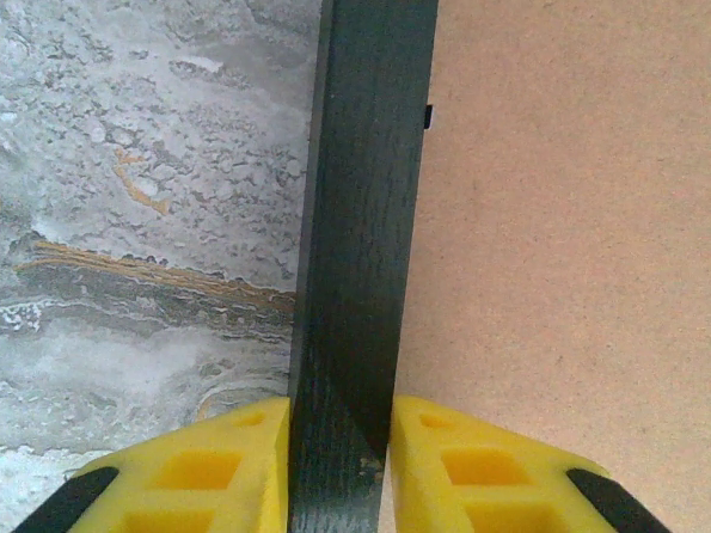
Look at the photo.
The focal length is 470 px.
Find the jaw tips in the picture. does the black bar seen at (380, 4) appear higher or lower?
higher

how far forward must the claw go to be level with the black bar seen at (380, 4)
roughly 1.7 centimeters

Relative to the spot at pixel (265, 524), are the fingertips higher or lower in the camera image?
higher

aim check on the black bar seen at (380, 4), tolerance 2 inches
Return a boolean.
false

